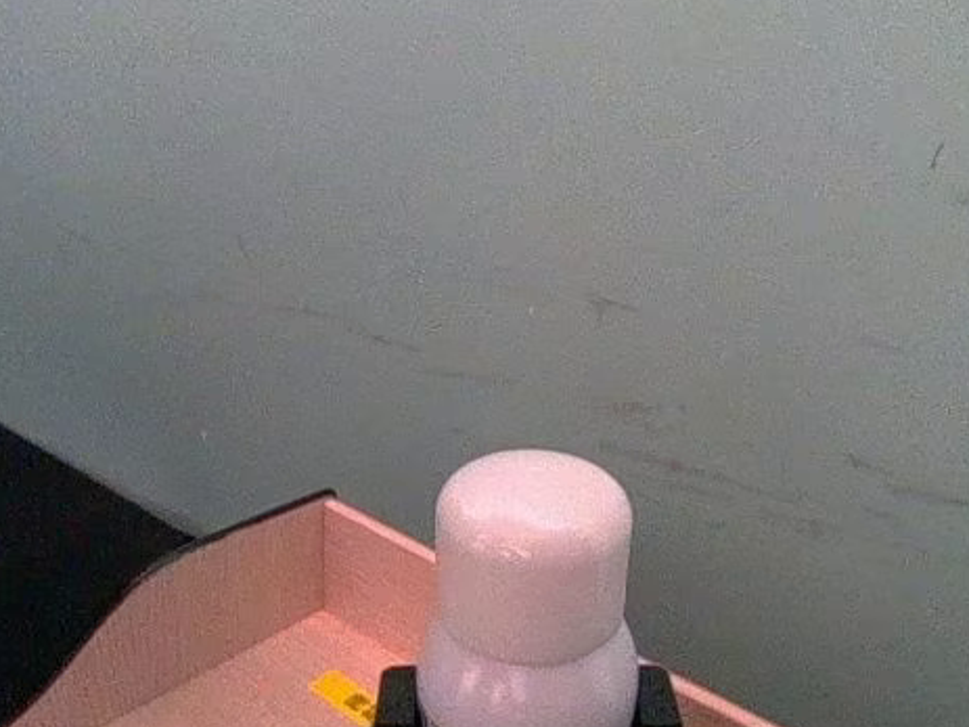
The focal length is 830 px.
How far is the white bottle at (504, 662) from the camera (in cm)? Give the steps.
Real size ≈ 3.8 cm
Edges: (419, 665), (634, 659)
Size in pixels = sqrt((634 - 419)^2 + (665 - 659)^2) = 215 px
Distance = focal length * real size / size in pixels = 830 * 3.8 / 215 = 14.7 cm
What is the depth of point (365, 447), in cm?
44.0
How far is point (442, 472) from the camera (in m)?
0.411
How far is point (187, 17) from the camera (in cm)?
42.1
